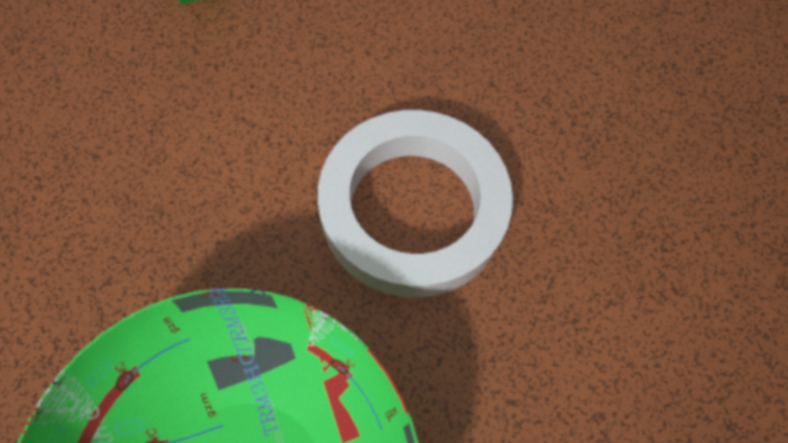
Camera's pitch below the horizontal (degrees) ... 67
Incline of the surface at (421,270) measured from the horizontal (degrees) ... 0
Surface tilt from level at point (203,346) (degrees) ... 49
